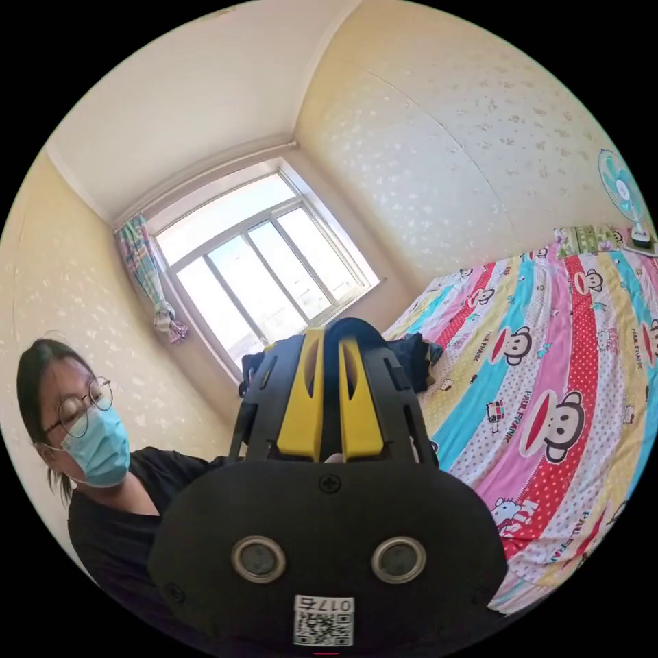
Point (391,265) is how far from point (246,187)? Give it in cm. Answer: Approximately 202 centimeters.
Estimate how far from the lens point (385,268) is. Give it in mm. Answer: Point (385,268) sits about 2077 millimeters away.
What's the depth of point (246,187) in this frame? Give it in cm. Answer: Roughly 181 centimeters from the viewpoint.
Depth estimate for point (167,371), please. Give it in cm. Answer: Depth: 120 centimeters.
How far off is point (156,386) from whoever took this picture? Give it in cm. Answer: Around 98 centimeters.
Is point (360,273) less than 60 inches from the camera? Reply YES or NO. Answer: NO
